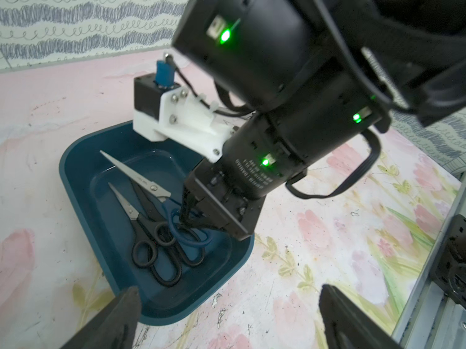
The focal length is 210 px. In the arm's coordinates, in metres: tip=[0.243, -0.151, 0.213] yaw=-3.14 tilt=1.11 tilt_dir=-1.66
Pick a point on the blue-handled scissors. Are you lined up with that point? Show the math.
Blue-handled scissors: at (170, 205)
Where the gripper would land if lowered vertically: (200, 327)
Offset right in the image ≈ -0.058 m
Offset up in the image ≈ 0.144 m
Image right, in the arm's axes = (cos(yaw), sin(yaw)) = (cos(-3.14), sin(-3.14)) = (-1.000, -0.002)
Image up, in the arm's axes = (-sin(yaw), cos(yaw)) = (0.002, -1.000)
Move = offset right × image right + offset up × image up = -0.058 × (-1.000, -0.002) + 0.144 × (0.002, -1.000) = (0.058, -0.144) m
Target = tip + move = (0.243, -0.151) + (0.058, -0.144) = (0.301, -0.295) m
Length of the move = √(0.058² + (-0.144)²) = 0.155 m
Lined up (within 0.02 m)? 0.155 ≥ 0.02, so no
